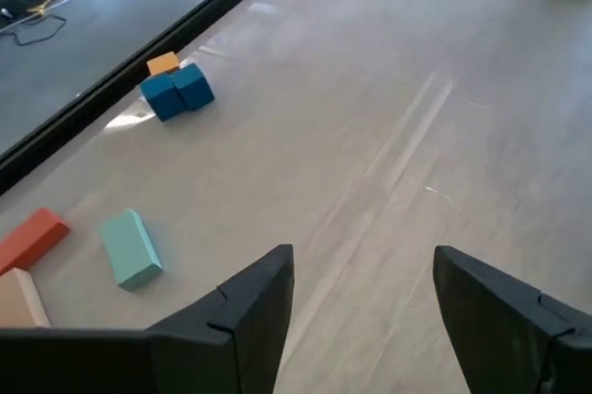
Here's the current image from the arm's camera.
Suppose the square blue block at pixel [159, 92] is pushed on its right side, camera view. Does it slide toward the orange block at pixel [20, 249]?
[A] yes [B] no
[A] yes
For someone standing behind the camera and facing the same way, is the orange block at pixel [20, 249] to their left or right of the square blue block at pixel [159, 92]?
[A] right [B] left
[B] left
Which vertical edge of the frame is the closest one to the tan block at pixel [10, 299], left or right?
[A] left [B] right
[A] left
